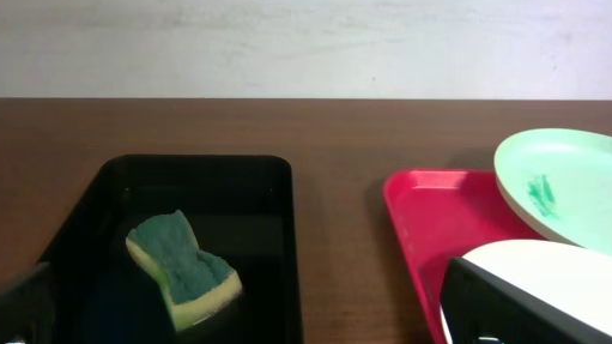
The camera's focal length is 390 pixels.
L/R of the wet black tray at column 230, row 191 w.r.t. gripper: left
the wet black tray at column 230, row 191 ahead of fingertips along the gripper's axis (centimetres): 27.0
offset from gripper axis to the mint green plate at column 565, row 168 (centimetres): right by 32.6 and down by 12.7
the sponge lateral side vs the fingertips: left
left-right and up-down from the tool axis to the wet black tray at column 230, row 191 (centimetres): left by 2.5 and down by 14.8
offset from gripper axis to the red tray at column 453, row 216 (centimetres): right by 18.9 and down by 15.1
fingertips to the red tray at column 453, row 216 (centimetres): 33.4
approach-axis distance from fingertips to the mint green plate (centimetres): 28.1
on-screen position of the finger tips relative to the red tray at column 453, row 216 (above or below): below
